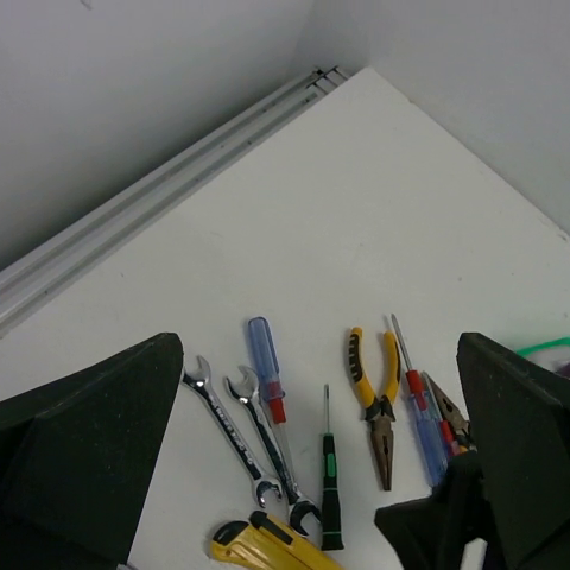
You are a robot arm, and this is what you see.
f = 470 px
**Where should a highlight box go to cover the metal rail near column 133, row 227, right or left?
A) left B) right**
A

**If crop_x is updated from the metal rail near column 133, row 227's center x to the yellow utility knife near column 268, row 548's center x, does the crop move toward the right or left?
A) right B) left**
A

